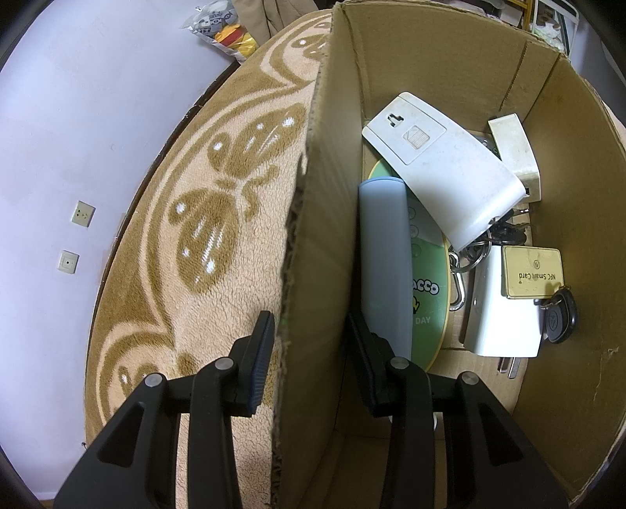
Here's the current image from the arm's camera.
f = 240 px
Input: what is distance of the spot at pixel (x=151, y=283) to the camera
Reply in plain English.
Output: Close to 0.210 m.
Input: How far would I have to move to get from the spot at pixel (x=151, y=283) to the spot at pixel (x=140, y=98) in a straight line? Reply in plain English.
Output: 0.895 m or so.
Input: distance from the spot at pixel (x=479, y=157) to the spot at pixel (x=249, y=350)? Reply in plain English.
Output: It comes to 0.137 m.
